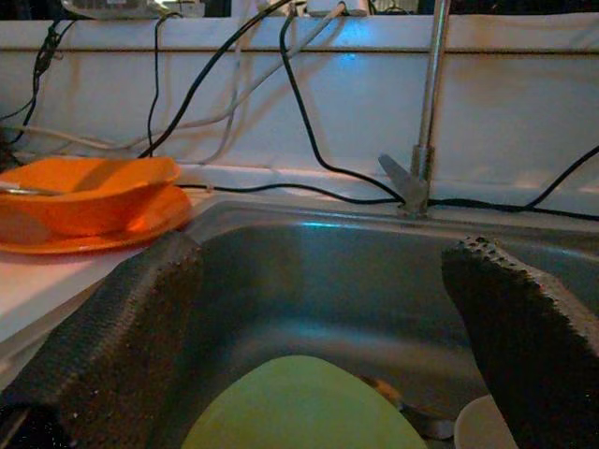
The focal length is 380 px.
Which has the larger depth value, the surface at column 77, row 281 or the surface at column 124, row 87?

surface at column 124, row 87

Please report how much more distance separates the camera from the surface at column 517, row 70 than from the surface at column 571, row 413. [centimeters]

38.4

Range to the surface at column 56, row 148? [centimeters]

60.9

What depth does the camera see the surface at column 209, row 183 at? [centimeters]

57.0

